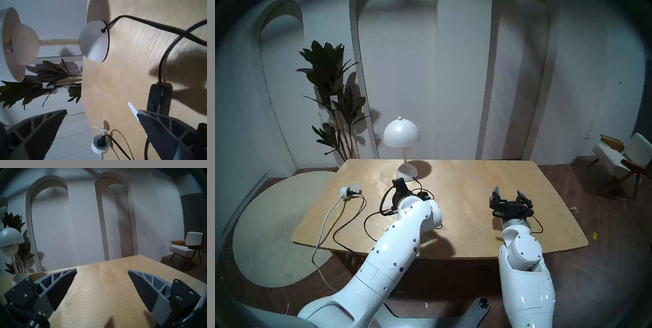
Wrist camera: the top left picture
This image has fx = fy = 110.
Looking at this photo, what's the depth of the switch at (158, 97)? Report lengths in centimeters. No need to be exact.
Answer: 14
Depth to the spot at (67, 52), please. Report lengths in centimeters. No need to be exact.
Answer: 156
Roughly how far is the switch at (158, 97) from the spot at (13, 2) in the actual scene? Report lengths in centimeters. No need to be exact.
Answer: 162
how about the spot at (162, 61), is it farther than 9 cm from the camera
(Y/N)
Answer: Y.
Estimate the distance between the camera and the spot at (148, 52). Report lengths in centimeters. No need to be exact.
Answer: 16
